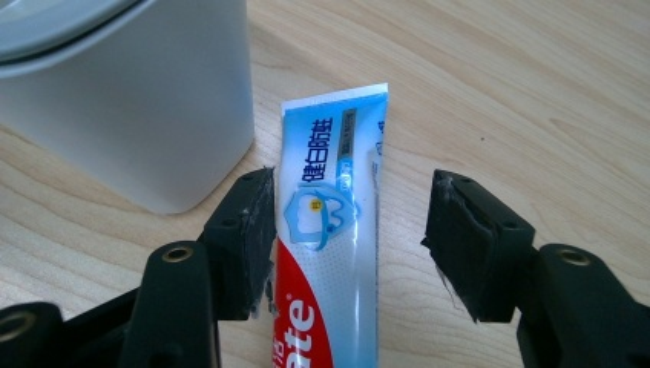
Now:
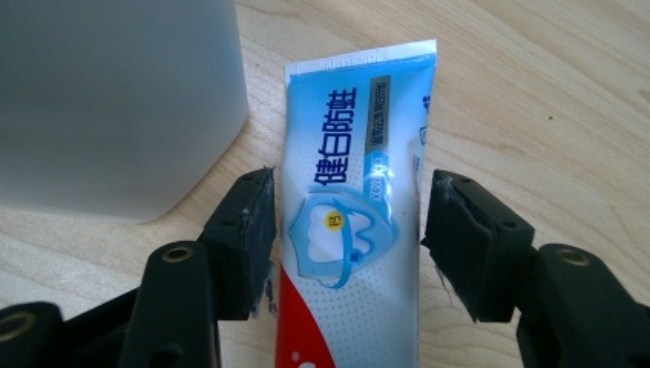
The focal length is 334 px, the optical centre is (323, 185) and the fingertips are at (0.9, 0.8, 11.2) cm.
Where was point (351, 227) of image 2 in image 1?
[327, 209]
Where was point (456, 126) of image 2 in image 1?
[410, 145]
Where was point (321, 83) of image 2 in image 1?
[307, 115]
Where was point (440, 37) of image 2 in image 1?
[397, 81]
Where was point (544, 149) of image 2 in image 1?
[478, 161]
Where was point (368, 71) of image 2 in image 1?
[341, 105]
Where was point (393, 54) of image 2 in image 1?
[358, 93]
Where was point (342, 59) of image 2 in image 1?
[322, 97]
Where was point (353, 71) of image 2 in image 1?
[330, 106]
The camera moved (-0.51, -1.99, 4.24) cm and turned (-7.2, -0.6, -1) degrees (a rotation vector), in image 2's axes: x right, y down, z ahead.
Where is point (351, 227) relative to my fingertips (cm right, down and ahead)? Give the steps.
Match in image 1: (327, 209)
Lens distortion: small
Without the rotation = (327, 209) rotated by (7.2, 0.6, 1) degrees = (330, 167)
Shift in y = 167 − 227 = -60 px
Pixels from centre = 167 − 185 = -18 px
Depth = (focal length × move down − pixels from centre × move ahead) / shift = (334 × (-1.99) − (-18) × 4.24) / (-60) = (-664.66 − (-76.32)) / (-60) = -588.34 / (-60) = 9.8 cm
Right of the camera = (x − centre x) × depth / focal length = (351 − 323) × 9.8 / 334 = 0.8 cm
Down from the camera = (y − centre y) × depth / focal length = (227 − 185) × 9.8 / 334 = 1.2 cm
Offset = (right, down, depth) − fingertips = (0.8, 1.2, 9.8) − (0.9, 0.8, 11.2) = (-0.1, 0.4, -1.4) cm
Between the fingers? yes
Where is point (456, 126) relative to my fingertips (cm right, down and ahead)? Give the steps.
Match in image 1: (410, 145)
Lens distortion: small
Without the rotation = (410, 145) rotated by (7.2, 0.6, 1) degrees = (417, 103)
Shift in x = 417 − 456 = -39 px
Pixels from centre = 417 − 323 = 94 px
Depth = (focal length × move right − pixels from centre × move ahead) / shift = (334 × (-0.51) − 94 × 4.24) / (-39) = (-170.34 − 398.56) / (-39) = -568.9 / (-39) = 14.6 cm
Right of the camera = (x − centre x) × depth / focal length = (456 − 323) × 14.6 / 334 = 5.8 cm
Down from the camera = (y − centre y) × depth / focal length = (126 − 185) × 14.6 / 334 = -2.6 cm
Offset = (right, down, depth) − fingertips = (5.8, -2.6, 14.6) − (0.9, 0.8, 11.2) = (4.9, -3.4, 3.4) cm
Between the fingers? no
